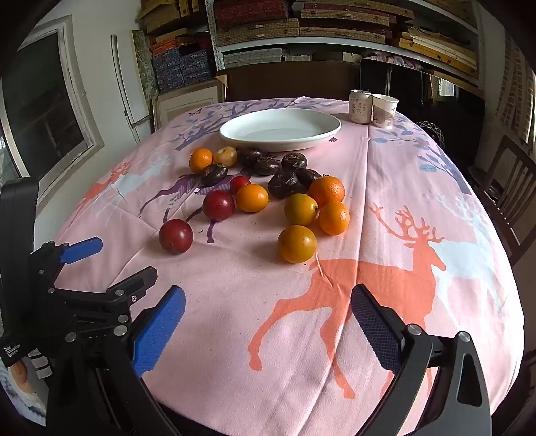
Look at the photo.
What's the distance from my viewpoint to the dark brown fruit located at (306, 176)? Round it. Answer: roughly 26 cm
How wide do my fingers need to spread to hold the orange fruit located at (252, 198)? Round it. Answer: roughly 4 cm
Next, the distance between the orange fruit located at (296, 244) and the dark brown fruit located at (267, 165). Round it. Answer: roughly 16 cm
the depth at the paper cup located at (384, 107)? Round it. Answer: roughly 38 cm
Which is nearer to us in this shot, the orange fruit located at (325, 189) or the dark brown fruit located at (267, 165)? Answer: the orange fruit
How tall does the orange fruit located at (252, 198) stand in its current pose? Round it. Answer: roughly 3 cm
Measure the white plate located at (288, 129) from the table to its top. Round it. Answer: roughly 5 cm
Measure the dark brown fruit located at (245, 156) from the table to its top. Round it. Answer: roughly 4 cm
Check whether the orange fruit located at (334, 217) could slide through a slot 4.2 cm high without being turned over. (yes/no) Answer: yes
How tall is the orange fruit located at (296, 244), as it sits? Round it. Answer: roughly 3 cm
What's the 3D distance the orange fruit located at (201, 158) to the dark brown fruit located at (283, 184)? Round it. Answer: roughly 16 cm
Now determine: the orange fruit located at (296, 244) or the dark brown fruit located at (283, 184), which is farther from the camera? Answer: the dark brown fruit
